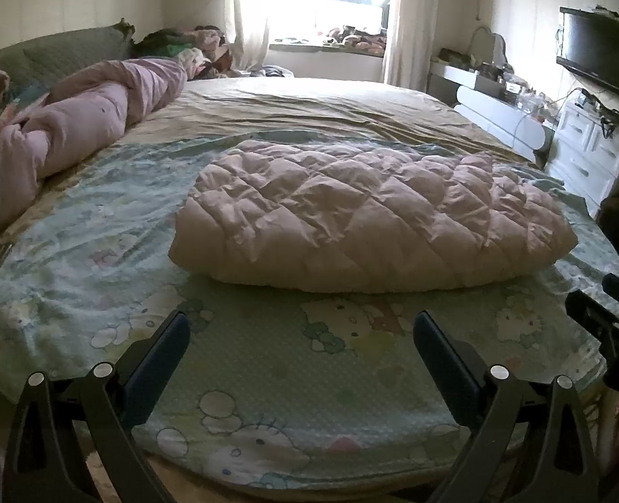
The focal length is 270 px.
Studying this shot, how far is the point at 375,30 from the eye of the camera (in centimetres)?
215.0

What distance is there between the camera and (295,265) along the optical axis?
0.856 ft

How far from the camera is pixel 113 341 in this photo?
224 millimetres

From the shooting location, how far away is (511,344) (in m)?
0.257

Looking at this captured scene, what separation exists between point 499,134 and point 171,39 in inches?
96.53

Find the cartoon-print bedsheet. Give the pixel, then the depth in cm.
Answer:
(255, 369), 23.7 cm

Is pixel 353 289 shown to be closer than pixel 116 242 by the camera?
Yes

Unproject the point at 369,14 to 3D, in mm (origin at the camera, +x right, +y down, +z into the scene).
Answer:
(771, -2851, 2334)

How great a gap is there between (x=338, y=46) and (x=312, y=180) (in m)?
2.796

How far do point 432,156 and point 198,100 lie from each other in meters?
1.064

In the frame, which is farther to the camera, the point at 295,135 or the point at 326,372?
the point at 295,135

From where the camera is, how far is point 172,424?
187 millimetres

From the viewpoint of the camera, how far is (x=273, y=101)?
0.976 meters

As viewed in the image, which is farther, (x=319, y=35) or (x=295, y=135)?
(x=319, y=35)

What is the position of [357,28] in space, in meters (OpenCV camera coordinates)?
(0.543, -2.354, 2.171)

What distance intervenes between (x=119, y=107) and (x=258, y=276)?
850mm

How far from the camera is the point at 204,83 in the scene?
1398 mm

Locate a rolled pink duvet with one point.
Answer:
(55, 132)

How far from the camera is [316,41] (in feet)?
7.467

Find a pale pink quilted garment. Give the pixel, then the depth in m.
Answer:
(367, 218), 0.277 m
